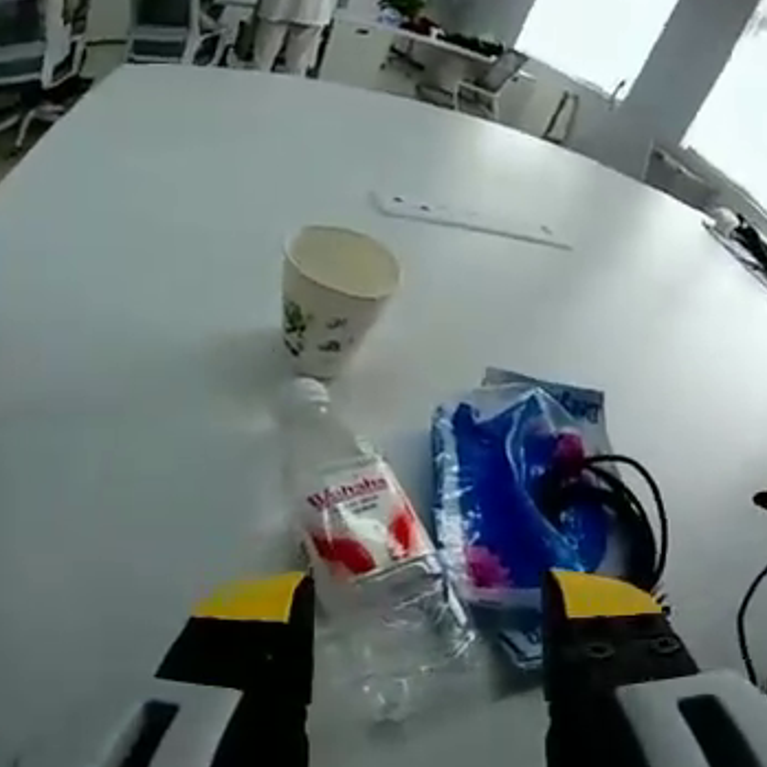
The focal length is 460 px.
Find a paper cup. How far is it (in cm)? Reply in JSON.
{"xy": [319, 310], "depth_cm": 25.4}
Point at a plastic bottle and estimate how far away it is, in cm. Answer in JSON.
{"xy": [398, 620], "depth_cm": 18.4}
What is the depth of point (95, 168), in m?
0.372
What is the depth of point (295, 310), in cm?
26.1
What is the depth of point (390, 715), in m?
0.175
